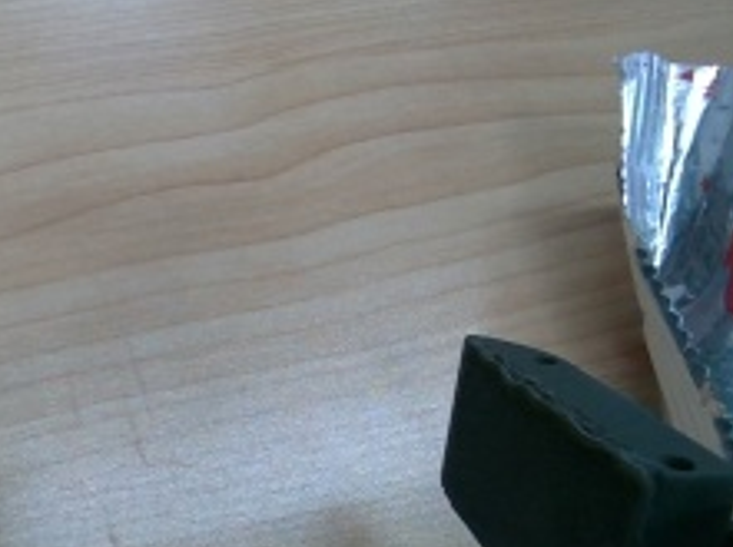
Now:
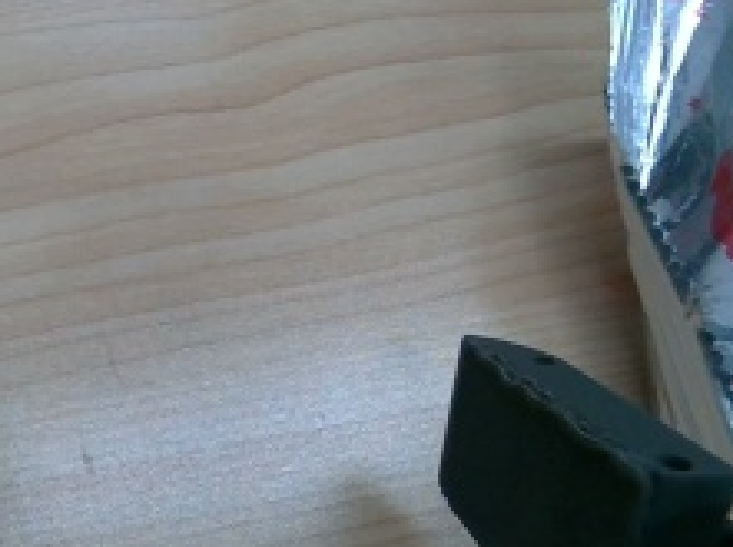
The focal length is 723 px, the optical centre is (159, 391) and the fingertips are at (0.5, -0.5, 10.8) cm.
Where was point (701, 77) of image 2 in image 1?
[712, 158]
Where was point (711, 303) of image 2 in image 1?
[725, 375]
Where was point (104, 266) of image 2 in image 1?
[124, 342]
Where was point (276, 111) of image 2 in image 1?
[294, 181]
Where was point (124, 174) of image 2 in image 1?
[146, 246]
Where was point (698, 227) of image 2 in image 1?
[711, 300]
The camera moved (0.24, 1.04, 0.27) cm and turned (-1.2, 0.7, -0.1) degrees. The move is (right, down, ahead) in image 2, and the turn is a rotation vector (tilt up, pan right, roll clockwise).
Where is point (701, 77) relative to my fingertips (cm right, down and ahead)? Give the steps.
In image 1: (712, 158)
Lens distortion: small
With the camera's turn undone = (712, 158) rotated by (1.2, -0.7, 0.1) degrees = (702, 144)
Parallax in y = 144 − 77 = 67 px
Pixels from centre = 144 − 391 = -247 px
Depth = (focal length × move down − pixels from centre × move ahead) ÷ parallax = (723 × 1.04 − (-247) × 0.27) ÷ 67 = (751.92 − (-66.69)) ÷ 67 = 818.61 ÷ 67 = 12.2 cm
Right of the camera ≈ 9.3 cm
Down from the camera ≈ -5.4 cm
Offset = (right, down, depth) − fingertips = (9.3, -5.4, 12.2) − (0.5, -0.5, 10.8) = (8.8, -4.9, 1.4) cm
Would closing now pinch that exact spot? no
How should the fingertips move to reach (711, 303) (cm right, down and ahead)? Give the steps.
In image 1: (725, 375)
Lens distortion: small
With the camera's turn undone = (725, 375) rotated by (1.2, -0.7, 0.1) degrees = (711, 361)
Parallax in y = 361 − 303 = 58 px
Pixels from centre = 361 − 391 = -30 px
Depth = (focal length × move down − pixels from centre × move ahead) ÷ parallax = (723 × 1.04 − (-30) × 0.27) ÷ 58 = (751.92 − (-8.1)) ÷ 58 = 760.02 ÷ 58 = 13.1 cm
Right of the camera = (x − centre x) × depth ÷ focal length = (711 − 159) × 13.1 ÷ 723 = 10.0 cm
Down from the camera = (y − centre y) × depth ÷ focal length = (303 − 391) × 13.1 ÷ 723 = -1.6 cm
Offset = (right, down, depth) − fingertips = (10.0, -1.6, 13.1) − (0.5, -0.5, 10.8) = (9.5, -1.1, 2.3) cm
Would closing now pinch that exact spot? no
